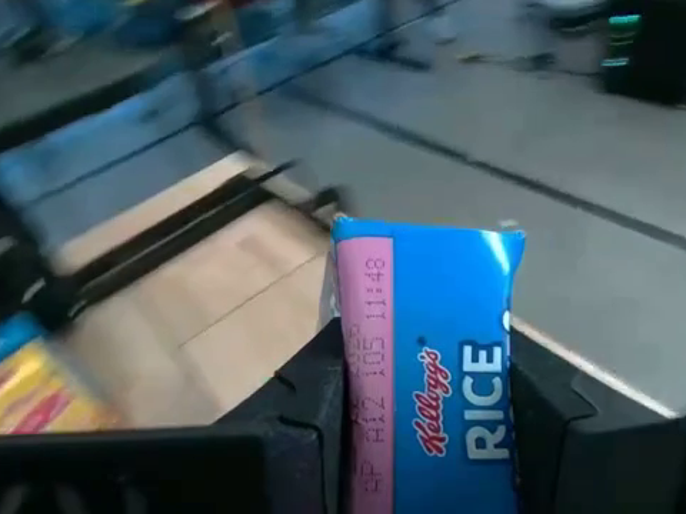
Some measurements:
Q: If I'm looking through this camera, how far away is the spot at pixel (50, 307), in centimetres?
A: 63.3 cm
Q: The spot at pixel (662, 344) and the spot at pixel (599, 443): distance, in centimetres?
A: 166.2 cm
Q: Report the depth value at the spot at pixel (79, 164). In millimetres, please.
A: 2929 mm
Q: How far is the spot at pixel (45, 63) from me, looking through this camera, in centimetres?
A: 107.2 cm
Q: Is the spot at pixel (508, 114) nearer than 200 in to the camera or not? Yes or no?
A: Yes
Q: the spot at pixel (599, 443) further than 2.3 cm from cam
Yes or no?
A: Yes
